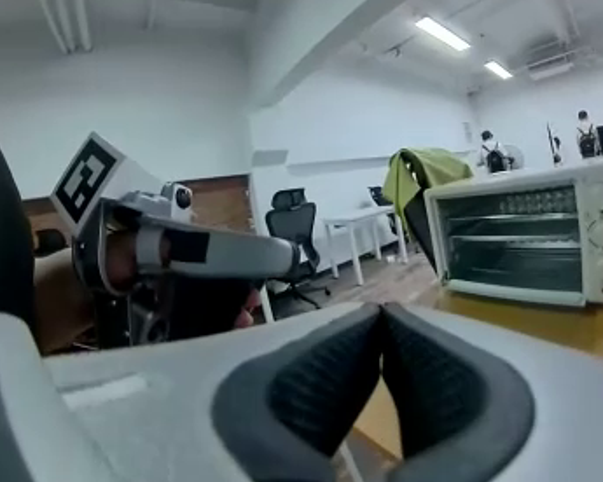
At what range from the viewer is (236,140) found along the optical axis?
284.5 centimetres

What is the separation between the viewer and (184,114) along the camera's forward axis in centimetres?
259.4

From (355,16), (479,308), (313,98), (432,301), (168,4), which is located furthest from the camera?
(313,98)

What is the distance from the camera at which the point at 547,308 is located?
1.267ft

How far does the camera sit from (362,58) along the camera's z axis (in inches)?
136.75

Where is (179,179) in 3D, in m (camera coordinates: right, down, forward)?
(-1.254, -0.572, 2.658)

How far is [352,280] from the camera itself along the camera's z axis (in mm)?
3130

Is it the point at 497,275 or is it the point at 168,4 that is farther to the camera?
the point at 168,4

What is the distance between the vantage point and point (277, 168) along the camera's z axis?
302.5 centimetres

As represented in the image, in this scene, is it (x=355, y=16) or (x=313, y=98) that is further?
(x=313, y=98)

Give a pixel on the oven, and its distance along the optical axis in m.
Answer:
[530,231], 0.414 m

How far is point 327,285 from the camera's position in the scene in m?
3.13

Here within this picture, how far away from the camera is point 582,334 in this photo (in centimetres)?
28.2

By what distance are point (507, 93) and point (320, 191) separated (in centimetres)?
481.4

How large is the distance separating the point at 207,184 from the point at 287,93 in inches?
49.71

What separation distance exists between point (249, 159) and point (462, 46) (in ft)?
10.96

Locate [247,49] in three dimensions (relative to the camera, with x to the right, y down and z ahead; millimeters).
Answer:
(-778, -2186, 2691)

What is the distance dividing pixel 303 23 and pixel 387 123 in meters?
2.41
